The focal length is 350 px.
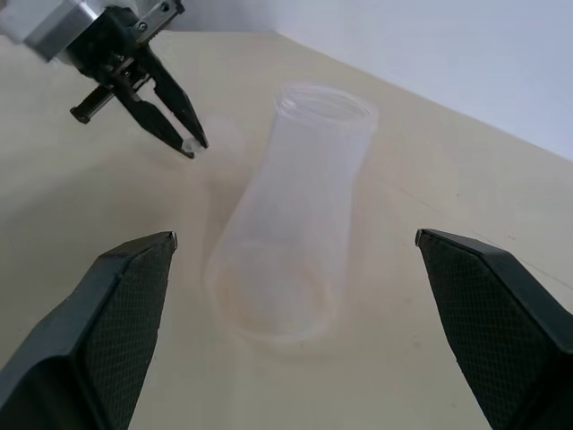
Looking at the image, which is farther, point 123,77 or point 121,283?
point 123,77

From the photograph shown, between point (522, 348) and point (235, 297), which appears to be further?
point (235, 297)

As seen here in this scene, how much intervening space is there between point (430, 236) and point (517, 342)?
3.6cm

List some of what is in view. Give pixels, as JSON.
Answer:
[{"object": "colourless flask-like bottle", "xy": [291, 225]}]

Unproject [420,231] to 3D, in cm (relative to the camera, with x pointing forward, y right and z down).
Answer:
(10.0, 3.9, 0.5)

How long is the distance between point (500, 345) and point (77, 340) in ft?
0.242

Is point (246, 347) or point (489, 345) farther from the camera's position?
point (246, 347)

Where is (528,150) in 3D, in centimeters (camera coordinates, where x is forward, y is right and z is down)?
(52.9, 37.4, -9.8)

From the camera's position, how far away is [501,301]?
0.065 m

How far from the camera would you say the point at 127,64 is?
0.212 m

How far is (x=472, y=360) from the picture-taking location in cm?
7.4

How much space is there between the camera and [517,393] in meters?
0.062

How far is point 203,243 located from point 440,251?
0.614ft

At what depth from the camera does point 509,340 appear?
0.063m

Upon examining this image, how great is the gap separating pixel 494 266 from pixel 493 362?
18mm

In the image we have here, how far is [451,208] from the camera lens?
35.1 cm

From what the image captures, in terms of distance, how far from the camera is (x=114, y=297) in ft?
0.207

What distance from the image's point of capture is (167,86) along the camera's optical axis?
24.5 cm
